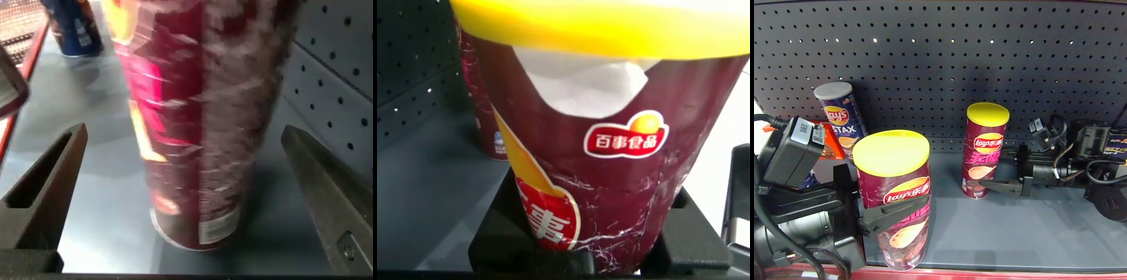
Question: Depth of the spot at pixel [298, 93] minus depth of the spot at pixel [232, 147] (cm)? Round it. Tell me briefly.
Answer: Close to 15 cm.

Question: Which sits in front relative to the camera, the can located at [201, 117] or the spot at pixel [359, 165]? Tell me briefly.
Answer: The nearer one is the can located at [201, 117].

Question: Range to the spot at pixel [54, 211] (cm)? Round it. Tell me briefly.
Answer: Approximately 8 cm.

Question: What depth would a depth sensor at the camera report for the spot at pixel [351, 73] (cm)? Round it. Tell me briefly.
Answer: Estimated at 19 cm.

